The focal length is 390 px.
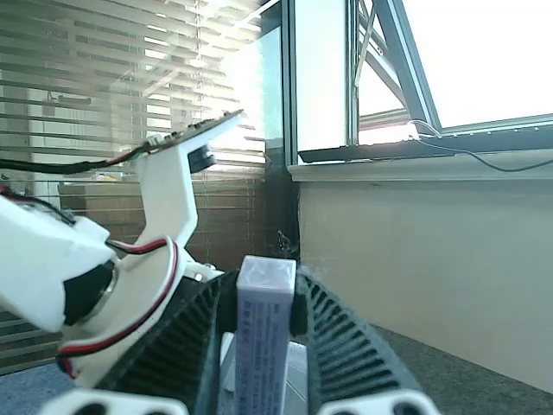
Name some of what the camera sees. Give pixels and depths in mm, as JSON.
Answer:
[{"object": "upright white rectangular block", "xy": [261, 338], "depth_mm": 123}]

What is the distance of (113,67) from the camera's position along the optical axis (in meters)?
0.616

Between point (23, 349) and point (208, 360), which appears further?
point (23, 349)

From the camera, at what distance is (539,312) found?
437 millimetres

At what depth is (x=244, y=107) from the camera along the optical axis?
29.43 inches

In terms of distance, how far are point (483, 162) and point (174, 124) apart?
49.0 centimetres

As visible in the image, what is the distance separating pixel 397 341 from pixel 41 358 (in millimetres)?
520

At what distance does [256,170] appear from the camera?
0.768 m

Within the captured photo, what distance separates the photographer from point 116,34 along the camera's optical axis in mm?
615

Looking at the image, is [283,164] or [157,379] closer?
[157,379]

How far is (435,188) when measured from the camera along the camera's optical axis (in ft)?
1.731

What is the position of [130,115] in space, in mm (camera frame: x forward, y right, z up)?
(635, -254, 150)

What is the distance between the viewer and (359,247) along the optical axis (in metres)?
0.658

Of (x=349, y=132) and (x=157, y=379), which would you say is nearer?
(x=157, y=379)

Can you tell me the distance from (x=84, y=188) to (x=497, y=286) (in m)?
0.597

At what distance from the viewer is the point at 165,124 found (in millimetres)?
667

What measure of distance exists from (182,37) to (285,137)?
0.825 ft

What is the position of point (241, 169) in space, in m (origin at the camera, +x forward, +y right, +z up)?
(0.751, -0.087, 0.074)
